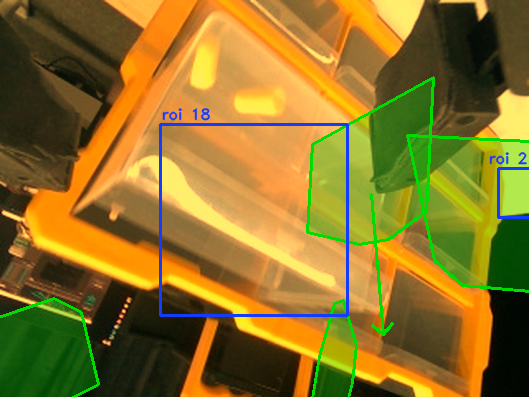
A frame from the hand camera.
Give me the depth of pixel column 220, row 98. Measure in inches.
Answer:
about 5.5 inches
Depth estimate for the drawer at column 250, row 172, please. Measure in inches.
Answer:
about 5.5 inches
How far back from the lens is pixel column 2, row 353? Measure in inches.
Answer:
about 62.6 inches
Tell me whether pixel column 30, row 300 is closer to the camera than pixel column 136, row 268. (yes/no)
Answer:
no
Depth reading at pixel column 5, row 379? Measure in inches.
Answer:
about 63.0 inches
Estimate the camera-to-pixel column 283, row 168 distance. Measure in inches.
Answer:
about 5.8 inches
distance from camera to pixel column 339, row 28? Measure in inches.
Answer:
about 12.6 inches
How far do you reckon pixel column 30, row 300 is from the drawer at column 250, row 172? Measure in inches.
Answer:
about 61.4 inches
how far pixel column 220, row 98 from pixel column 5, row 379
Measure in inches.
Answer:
about 81.0 inches
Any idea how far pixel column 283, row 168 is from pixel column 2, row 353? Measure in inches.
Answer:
about 79.0 inches
